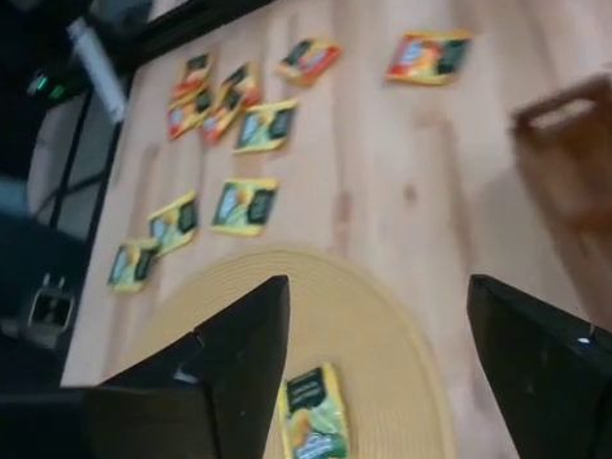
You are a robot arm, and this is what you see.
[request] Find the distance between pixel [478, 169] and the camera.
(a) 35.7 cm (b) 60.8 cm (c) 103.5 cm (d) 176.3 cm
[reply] a
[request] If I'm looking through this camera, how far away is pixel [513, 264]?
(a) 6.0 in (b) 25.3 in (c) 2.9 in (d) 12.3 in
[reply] d
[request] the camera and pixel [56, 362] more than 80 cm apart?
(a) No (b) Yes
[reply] a
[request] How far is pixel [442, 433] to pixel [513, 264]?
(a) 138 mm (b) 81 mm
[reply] a
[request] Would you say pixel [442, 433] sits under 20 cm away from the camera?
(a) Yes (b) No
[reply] b
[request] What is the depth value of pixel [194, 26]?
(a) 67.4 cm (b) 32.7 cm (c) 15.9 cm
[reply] a
